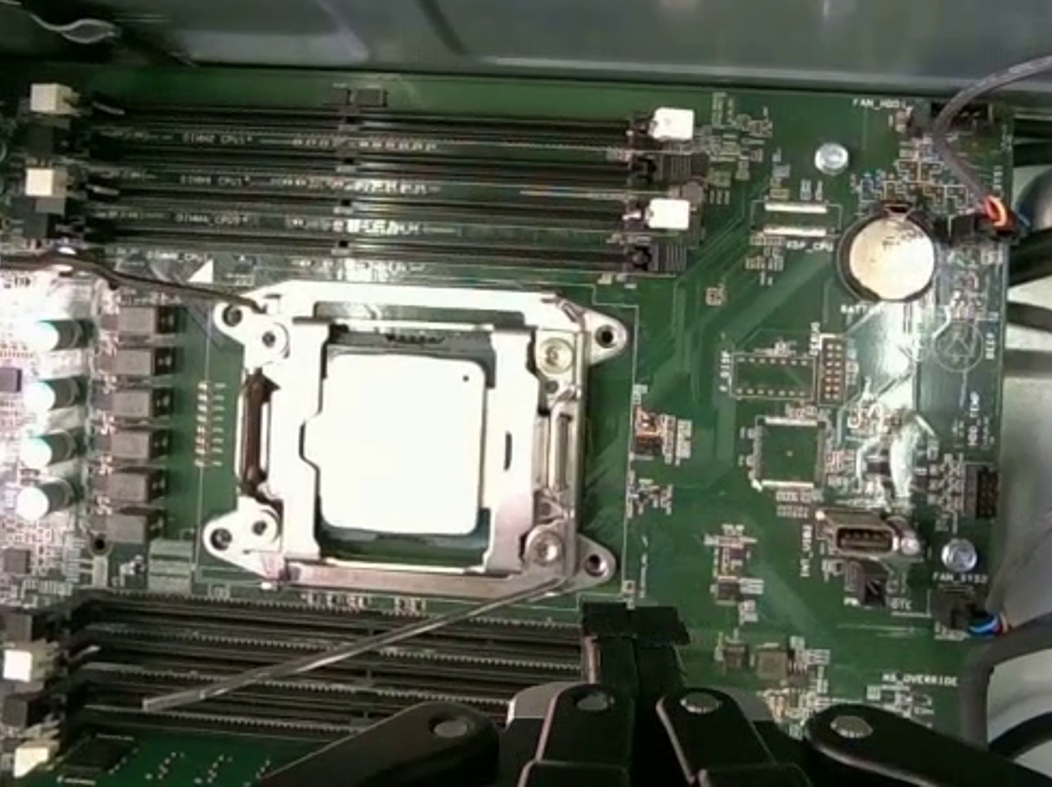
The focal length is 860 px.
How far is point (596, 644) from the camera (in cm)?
13.7
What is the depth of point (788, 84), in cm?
20.7
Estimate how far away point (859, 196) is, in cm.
20.7
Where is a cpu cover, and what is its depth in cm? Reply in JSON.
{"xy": [562, 444], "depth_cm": 20.3}
